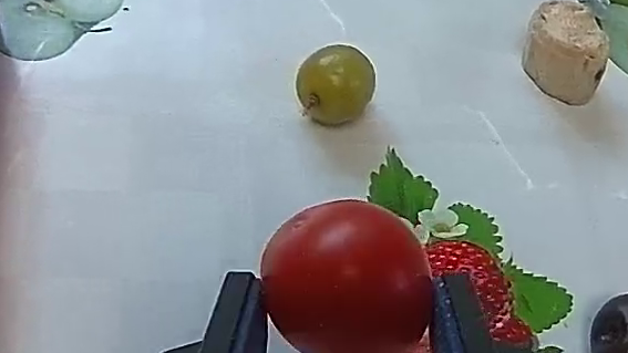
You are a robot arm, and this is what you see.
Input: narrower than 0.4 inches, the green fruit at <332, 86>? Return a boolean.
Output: False
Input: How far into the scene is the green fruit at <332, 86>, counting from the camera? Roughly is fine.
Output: Roughly 22 centimetres.
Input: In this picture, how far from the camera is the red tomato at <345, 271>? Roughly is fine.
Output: Roughly 11 centimetres.
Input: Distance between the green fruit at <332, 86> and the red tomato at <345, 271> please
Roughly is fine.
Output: Roughly 11 centimetres.
